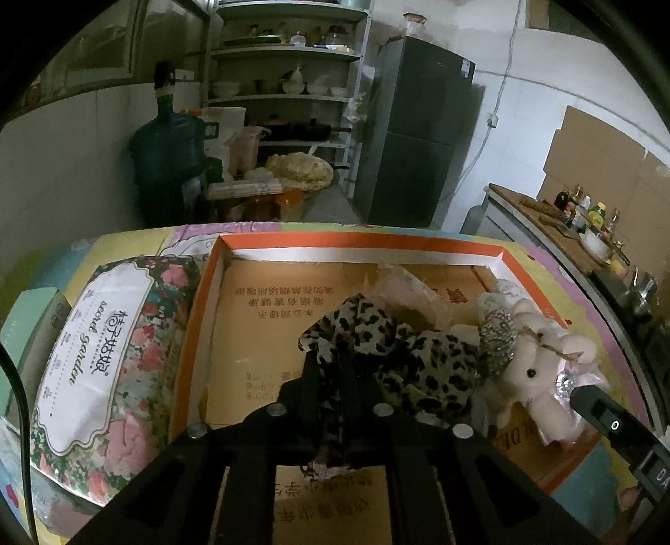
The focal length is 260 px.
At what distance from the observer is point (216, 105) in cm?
124.7

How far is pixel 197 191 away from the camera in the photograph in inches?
27.83

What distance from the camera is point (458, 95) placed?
120.7 cm

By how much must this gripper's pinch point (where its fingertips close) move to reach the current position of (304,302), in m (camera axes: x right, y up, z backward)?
(-0.020, 0.027, -0.057)

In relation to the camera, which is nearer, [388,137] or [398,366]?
[398,366]

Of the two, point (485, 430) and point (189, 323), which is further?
point (189, 323)

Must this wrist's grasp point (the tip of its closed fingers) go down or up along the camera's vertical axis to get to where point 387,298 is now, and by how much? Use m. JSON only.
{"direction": "up", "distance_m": 0.031}

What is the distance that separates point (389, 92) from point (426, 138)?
41.1 cm

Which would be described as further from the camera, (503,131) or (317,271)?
(503,131)

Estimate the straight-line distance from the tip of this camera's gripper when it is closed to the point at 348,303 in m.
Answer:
0.033

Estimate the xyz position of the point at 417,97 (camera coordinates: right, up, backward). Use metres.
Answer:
(0.542, 1.239, -1.225)

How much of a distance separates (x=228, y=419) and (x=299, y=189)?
0.806 metres

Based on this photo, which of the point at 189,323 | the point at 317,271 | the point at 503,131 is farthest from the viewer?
the point at 503,131

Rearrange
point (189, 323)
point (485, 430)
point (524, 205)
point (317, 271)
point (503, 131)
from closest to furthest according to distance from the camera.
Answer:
point (485, 430) < point (189, 323) < point (317, 271) < point (524, 205) < point (503, 131)

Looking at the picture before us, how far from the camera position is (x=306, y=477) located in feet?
0.288

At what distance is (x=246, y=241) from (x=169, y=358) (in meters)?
0.121

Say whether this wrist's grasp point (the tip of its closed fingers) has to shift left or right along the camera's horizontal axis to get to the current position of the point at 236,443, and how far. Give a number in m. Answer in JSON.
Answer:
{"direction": "left", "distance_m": 0.028}

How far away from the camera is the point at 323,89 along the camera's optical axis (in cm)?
129.1

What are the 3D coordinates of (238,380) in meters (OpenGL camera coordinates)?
(-0.055, -0.052, -0.137)

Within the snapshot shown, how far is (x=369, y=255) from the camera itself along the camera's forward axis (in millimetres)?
226

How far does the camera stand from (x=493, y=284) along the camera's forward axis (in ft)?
0.789

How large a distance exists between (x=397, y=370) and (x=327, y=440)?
0.149 ft

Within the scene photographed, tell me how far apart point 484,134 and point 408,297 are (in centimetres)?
197.9

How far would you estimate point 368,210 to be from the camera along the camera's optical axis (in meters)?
1.840

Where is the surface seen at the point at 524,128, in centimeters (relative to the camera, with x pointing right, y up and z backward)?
(119.6, 101.9, -100.6)

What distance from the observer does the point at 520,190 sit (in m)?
1.197

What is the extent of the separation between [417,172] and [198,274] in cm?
187.0
